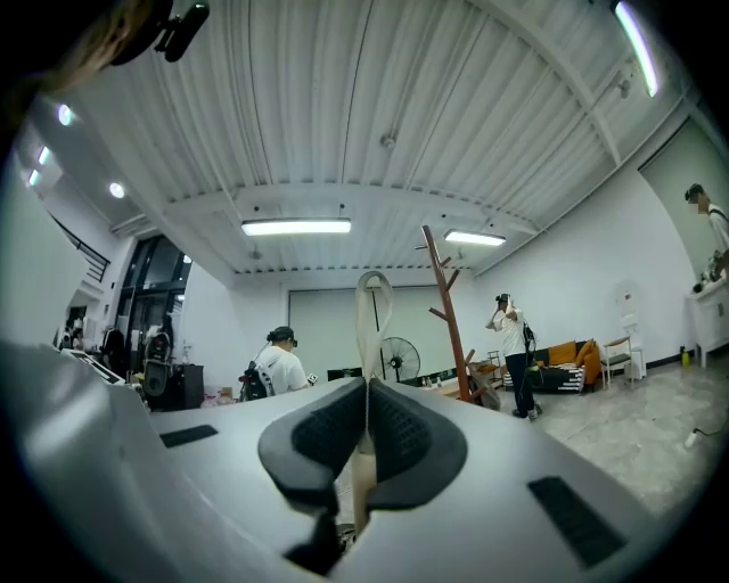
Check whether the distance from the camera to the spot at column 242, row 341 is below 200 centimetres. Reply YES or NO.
NO
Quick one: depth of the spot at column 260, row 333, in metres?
Roughly 3.451 metres from the viewpoint.
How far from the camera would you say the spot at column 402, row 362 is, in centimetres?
It's 293.8 centimetres away.
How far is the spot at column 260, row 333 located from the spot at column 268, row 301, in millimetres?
About 751 millimetres, straight-line.
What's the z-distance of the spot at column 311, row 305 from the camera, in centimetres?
Its depth is about 398.4 centimetres.
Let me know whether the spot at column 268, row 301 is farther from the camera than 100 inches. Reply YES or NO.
YES
